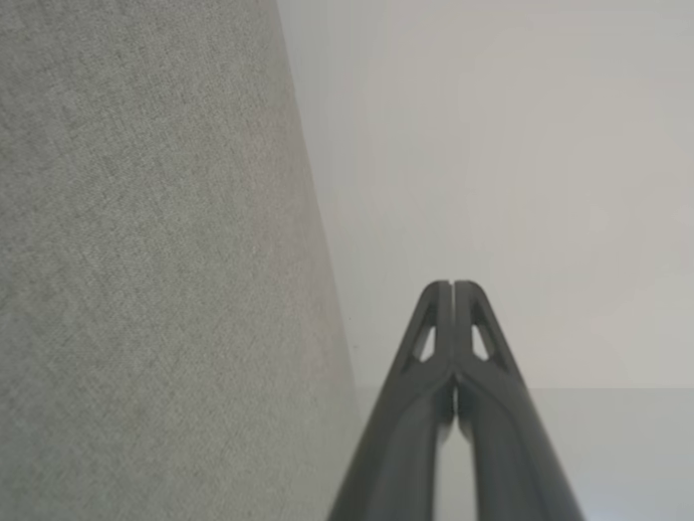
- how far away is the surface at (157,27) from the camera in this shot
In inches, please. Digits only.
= 9
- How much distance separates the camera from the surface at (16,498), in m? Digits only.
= 0.18
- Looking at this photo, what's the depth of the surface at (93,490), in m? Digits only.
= 0.21
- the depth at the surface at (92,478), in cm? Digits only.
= 21
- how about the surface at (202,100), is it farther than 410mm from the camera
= nope
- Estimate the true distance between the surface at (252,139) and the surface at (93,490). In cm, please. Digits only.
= 19
